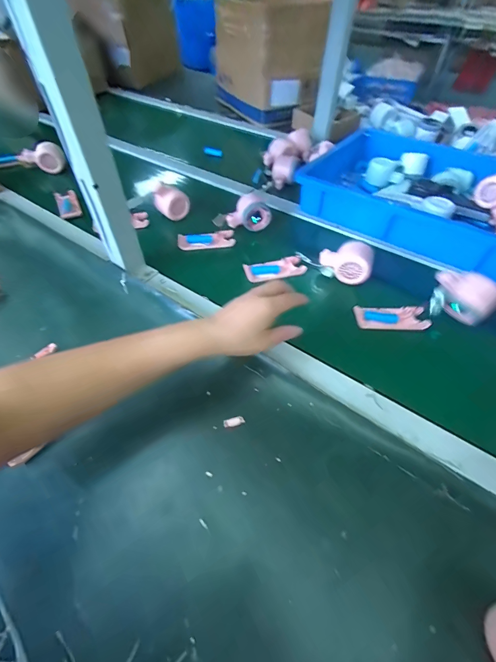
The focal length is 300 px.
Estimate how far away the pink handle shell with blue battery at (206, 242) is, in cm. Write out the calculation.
Edges: (177, 244), (235, 239)
Physical size ~ 11.4 cm
Size in the image = sqrt((235 - 177)**2 + (244 - 239)**2) = 58 px
Distance = focal length * physical size / size in the image = 300 * 11.4 / 58 = 59.0 cm
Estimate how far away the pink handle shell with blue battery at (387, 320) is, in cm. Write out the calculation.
Edges: (355, 319), (431, 319)
Physical size ~ 11.7 cm
Size in the image = 431 - 355 = 76 px
Distance = focal length * physical size / size in the image = 300 * 11.7 / 76 = 46.2 cm
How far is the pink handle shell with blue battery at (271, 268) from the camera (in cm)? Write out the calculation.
Edges: (245, 276), (305, 265)
Physical size ~ 10.8 cm
Size in the image = sqrt((305 - 245)**2 + (276 - 265)**2) = 61 px
Distance = focal length * physical size / size in the image = 300 * 10.8 / 61 = 53.1 cm
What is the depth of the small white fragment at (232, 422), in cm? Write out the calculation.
Edges: (223, 425), (244, 419)
Physical size ~ 2.6 cm
Size in the image = sqrt((244 - 223)**2 + (425 - 419)**2) = 22 px
Distance = focal length * physical size / size in the image = 300 * 2.6 / 22 = 35.5 cm
